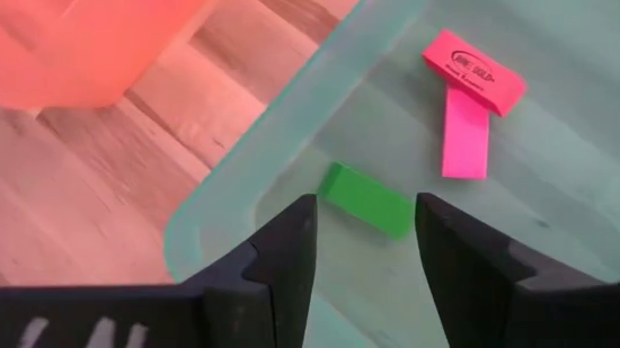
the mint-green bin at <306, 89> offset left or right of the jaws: left 1.0 in
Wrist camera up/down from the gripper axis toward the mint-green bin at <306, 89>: up
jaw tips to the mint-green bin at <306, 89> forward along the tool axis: 3.8 in
